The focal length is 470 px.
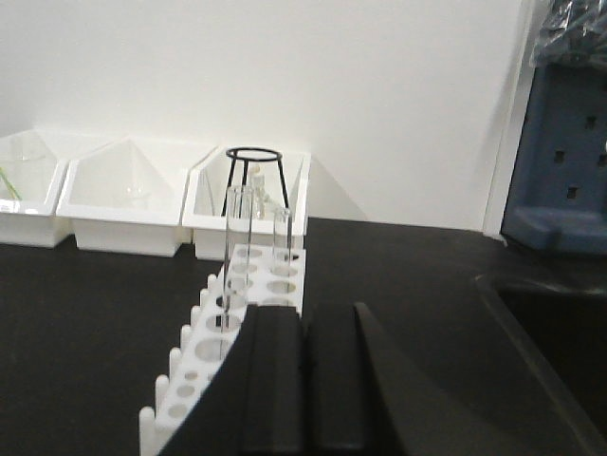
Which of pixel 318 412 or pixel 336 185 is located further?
pixel 336 185

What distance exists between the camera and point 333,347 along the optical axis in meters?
0.096

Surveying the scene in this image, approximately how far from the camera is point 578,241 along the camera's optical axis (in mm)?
704

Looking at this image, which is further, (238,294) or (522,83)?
(522,83)

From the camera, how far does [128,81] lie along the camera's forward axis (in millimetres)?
766

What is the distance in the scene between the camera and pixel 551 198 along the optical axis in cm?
77.5

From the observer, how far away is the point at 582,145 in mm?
747

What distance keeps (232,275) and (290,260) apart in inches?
3.80

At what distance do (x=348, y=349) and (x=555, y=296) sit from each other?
0.619 meters

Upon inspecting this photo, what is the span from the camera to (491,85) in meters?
0.750

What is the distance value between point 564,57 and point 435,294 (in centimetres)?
37.1

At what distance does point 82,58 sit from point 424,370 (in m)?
0.687

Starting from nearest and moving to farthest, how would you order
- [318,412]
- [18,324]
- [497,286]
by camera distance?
1. [318,412]
2. [18,324]
3. [497,286]

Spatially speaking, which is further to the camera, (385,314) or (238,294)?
(385,314)

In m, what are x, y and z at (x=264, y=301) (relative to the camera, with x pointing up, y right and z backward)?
(-0.064, -0.028, -0.341)

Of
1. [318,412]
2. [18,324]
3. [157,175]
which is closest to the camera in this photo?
[318,412]

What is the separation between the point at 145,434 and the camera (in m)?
0.259

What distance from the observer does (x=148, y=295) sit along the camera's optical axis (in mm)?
529

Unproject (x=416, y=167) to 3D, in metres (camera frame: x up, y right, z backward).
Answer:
(0.076, 0.193, -0.794)

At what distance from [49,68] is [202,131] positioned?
0.259 meters

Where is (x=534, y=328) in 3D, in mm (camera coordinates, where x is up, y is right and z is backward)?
(-132, 266, -542)

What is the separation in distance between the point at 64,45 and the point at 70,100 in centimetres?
8.5

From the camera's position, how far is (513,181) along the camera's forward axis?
30.54 inches
